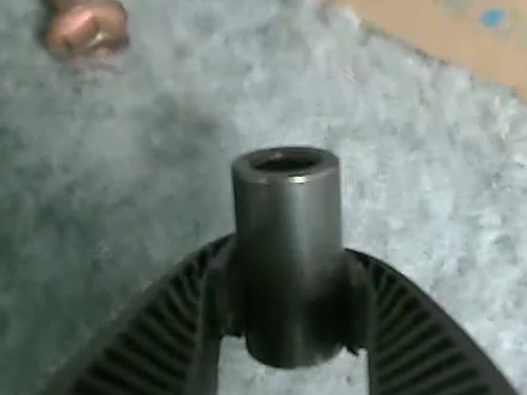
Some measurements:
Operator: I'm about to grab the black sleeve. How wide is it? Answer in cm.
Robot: 2.2 centimetres
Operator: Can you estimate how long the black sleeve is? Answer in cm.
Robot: 4.0 centimetres
